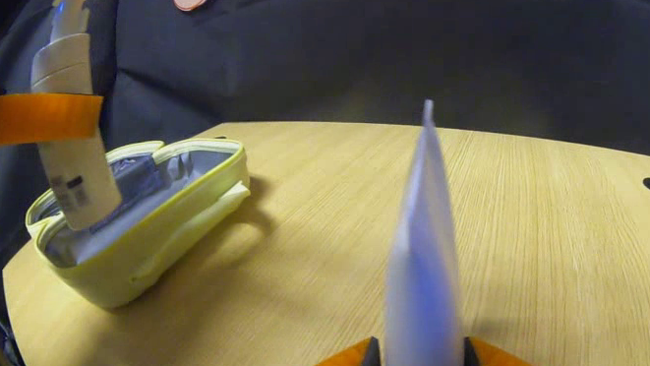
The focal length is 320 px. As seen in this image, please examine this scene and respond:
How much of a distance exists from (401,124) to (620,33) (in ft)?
1.456

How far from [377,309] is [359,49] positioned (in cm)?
48.6

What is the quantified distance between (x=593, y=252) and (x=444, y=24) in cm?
42.8

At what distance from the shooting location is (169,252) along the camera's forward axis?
281 mm

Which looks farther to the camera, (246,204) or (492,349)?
(246,204)

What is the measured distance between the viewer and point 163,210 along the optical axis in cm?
26.5

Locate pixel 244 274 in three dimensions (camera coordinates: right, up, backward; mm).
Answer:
(-78, -92, -273)

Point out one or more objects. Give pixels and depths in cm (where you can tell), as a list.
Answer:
- open yellow suitcase [147, 219]: 24.9 cm
- white tube [424, 268]
- light wooden table [590, 257]: 19.8 cm

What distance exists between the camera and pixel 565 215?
0.846 ft

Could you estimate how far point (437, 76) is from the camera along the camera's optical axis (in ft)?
1.590

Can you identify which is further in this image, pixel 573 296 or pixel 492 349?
pixel 573 296

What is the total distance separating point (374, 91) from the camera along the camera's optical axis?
0.562 metres

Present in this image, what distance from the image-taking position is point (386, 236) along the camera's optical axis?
0.939ft

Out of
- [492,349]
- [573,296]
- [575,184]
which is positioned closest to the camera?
[492,349]

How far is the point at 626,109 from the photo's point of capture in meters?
0.323

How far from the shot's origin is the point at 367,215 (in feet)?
1.064

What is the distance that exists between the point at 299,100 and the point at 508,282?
57.1 cm

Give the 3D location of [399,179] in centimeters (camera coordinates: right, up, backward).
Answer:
(9.3, 0.5, -38.6)
